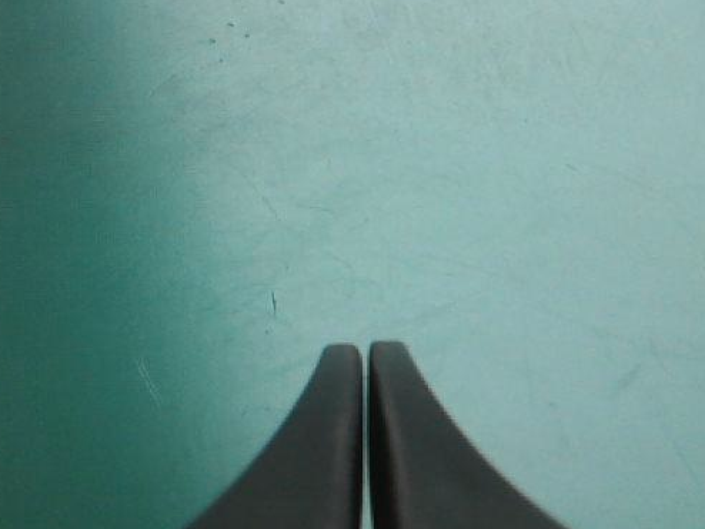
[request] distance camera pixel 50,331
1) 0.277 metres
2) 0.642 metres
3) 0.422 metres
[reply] 1) 0.277 metres
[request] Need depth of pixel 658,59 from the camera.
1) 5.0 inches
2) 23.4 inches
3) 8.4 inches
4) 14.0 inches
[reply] 4) 14.0 inches
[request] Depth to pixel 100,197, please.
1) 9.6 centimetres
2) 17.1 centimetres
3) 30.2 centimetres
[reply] 3) 30.2 centimetres
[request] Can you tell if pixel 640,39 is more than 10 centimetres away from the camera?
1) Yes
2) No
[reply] 1) Yes
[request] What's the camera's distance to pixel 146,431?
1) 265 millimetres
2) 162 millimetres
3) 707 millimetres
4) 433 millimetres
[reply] 1) 265 millimetres
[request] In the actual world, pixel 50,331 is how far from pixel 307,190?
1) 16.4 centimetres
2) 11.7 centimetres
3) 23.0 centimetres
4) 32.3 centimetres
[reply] 2) 11.7 centimetres
